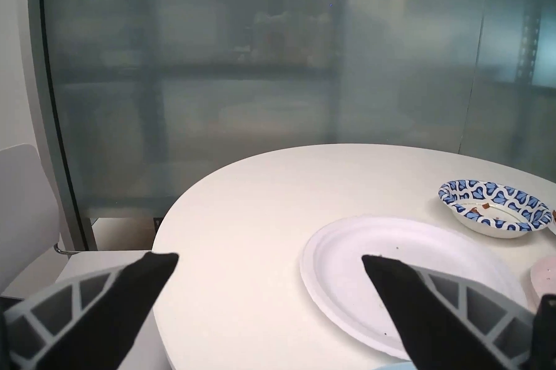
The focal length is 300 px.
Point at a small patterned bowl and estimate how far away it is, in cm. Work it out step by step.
Pixel: (513, 213)
Edges: (438, 196), (548, 223)
Apparent size = sqrt((548 - 438)^2 + (223 - 196)^2) = 113 px
Actual size: about 16.9 cm
Distance = focal length * actual size / apparent size = 300 * 16.9 / 113 = 44.9 cm
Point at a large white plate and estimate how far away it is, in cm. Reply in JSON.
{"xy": [337, 281], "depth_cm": 33.8}
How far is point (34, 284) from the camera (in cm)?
108.0
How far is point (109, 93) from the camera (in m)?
0.881
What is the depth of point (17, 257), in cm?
64.6
